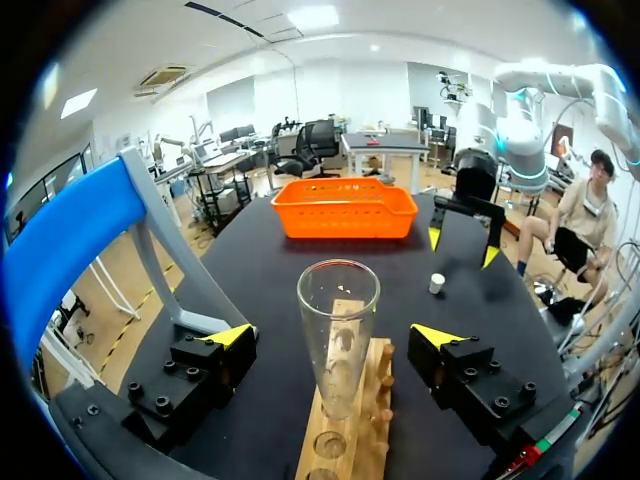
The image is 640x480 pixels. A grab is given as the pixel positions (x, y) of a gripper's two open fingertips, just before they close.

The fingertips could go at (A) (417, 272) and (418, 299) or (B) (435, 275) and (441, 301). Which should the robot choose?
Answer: B

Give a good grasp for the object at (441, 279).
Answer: [[423, 283], [446, 292]]

